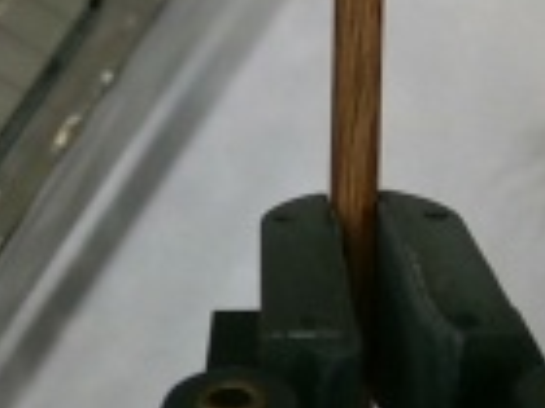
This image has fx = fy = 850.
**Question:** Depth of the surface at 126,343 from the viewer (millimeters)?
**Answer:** Looks like 191 mm.

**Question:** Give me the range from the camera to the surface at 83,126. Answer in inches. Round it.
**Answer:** About 8 in from the camera.

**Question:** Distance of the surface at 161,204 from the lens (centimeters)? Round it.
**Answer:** Looks like 20 cm.

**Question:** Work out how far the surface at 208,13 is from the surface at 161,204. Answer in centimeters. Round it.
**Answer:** ~5 cm

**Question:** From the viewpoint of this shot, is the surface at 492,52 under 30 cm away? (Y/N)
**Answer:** Y.

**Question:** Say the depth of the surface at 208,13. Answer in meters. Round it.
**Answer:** The surface at 208,13 sits about 0.20 m away.

